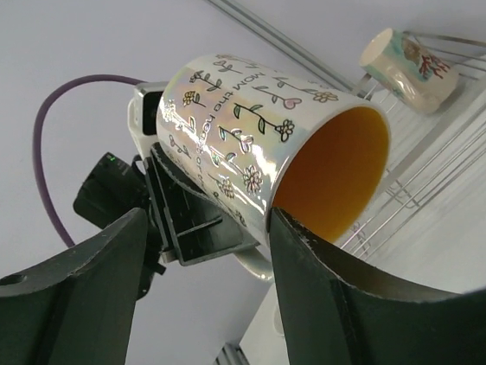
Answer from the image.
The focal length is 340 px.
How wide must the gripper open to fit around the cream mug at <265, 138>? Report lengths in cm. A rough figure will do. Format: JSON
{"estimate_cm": 8}
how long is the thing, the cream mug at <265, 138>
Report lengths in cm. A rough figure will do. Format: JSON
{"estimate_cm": 14}
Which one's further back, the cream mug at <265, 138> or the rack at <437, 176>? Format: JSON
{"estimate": "rack"}
